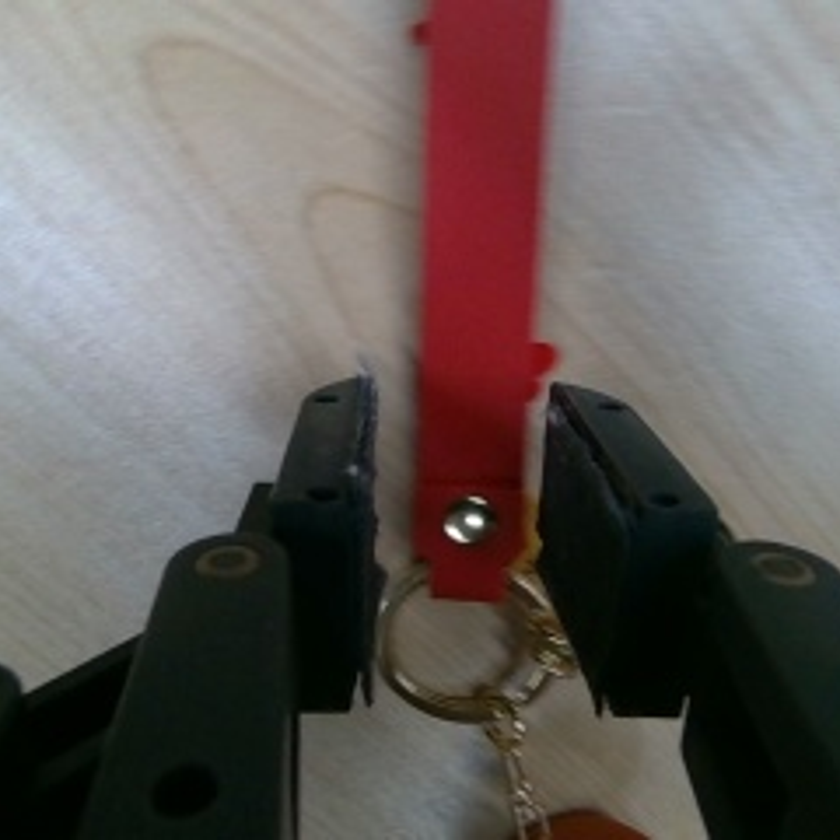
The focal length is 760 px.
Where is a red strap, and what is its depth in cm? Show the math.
Position in the image: (484, 362)
Opposite edges: (426, 300), (535, 301)
Size in pixels = √((535 - 426)² + (301 - 300)²) = 109 px
Actual size ≈ 1.3 cm
Distance from the camera = focal length · actual size / size in pixels = 760 · 1.3 / 109 = 9.1 cm
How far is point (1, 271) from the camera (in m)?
0.11
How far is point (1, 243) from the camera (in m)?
0.11
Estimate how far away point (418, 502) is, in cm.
9.8
